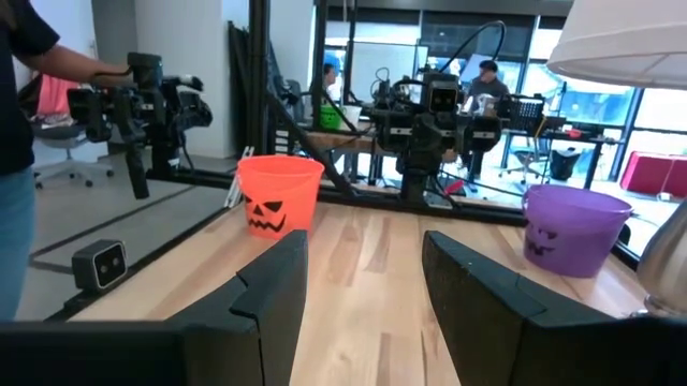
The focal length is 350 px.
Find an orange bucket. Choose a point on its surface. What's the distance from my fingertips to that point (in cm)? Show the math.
Where the fingertips would meet: at (375, 251), depth: about 10.9 cm
Orange bucket: at (277, 177), depth: about 53.8 cm
Forward = object depth - fingertip depth = 53.8 - 10.9 = 42.9 cm
Right of the fingertips: about -10.9 cm
Down from the fingertips: about -4.0 cm
Distance = sqrt(forward^2 + right^2 + down^2) = sqrt(42.9^2 + (-10.9)^2 + (-4.0)^2) = 44.4 cm
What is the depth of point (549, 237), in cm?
53.6
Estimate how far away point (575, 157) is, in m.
4.03
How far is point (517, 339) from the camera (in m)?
0.06
